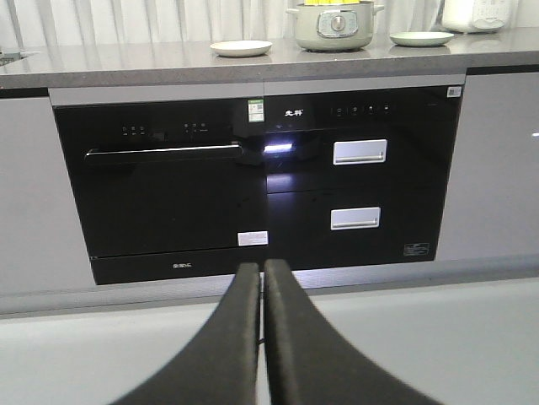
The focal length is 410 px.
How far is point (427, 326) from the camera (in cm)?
133.2
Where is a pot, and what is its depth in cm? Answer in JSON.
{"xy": [335, 27], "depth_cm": 120.4}
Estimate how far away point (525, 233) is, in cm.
144.9
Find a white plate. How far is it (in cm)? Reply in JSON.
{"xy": [255, 50], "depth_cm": 123.0}
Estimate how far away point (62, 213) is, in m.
1.27
